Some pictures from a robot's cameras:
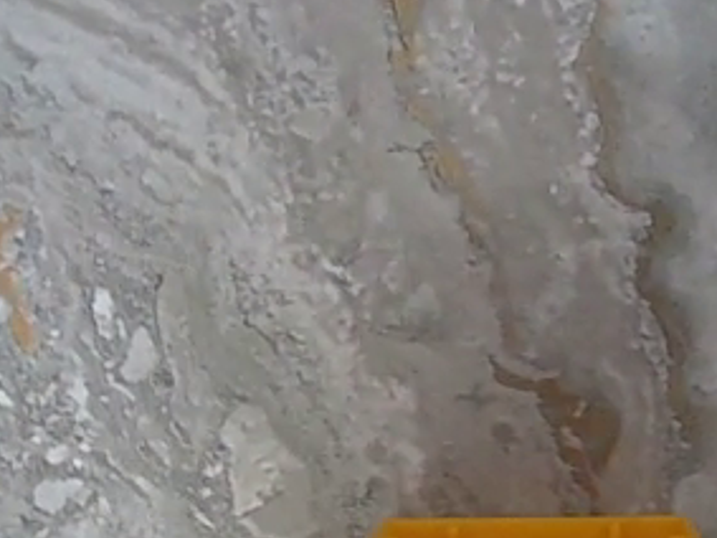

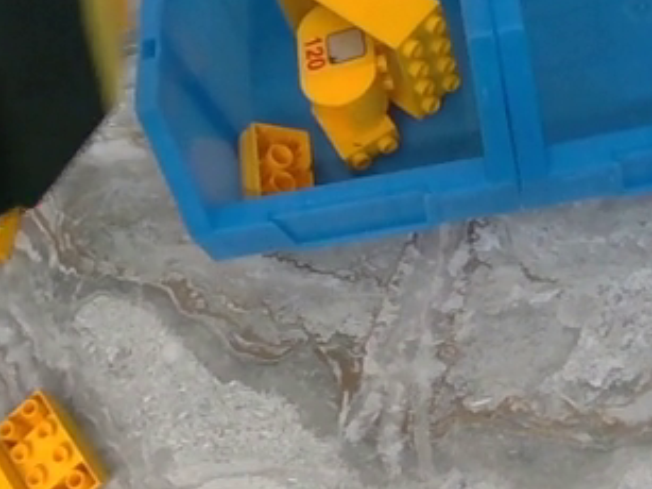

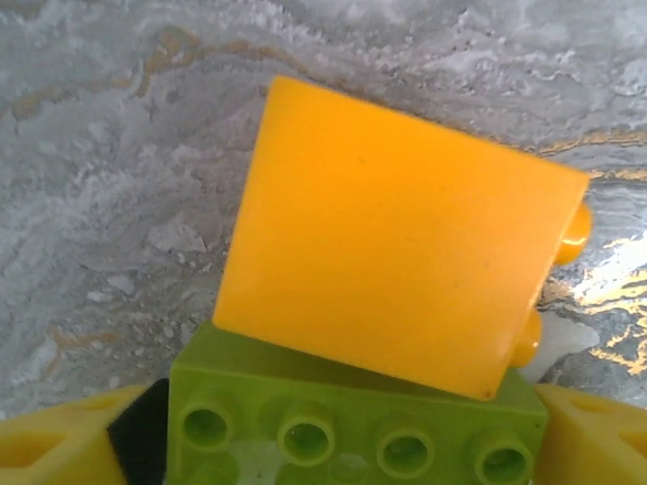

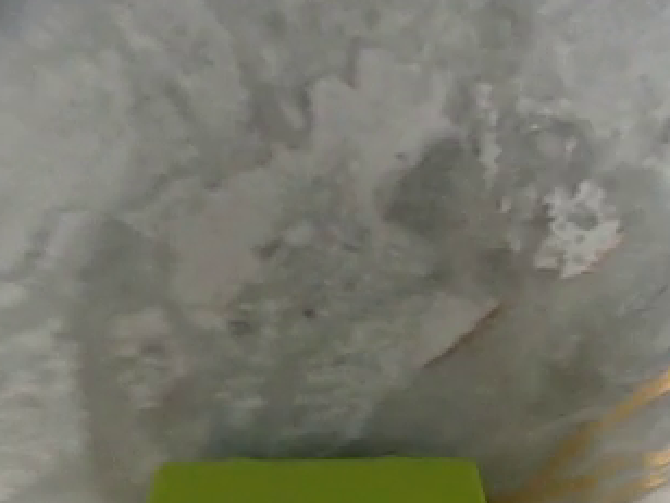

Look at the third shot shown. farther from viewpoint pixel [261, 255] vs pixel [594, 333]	Pixel [594, 333].
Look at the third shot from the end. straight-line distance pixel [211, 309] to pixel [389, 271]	3.8 inches.
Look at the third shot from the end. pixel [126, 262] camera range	18.1 inches.
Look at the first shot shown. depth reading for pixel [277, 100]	4.1 inches.
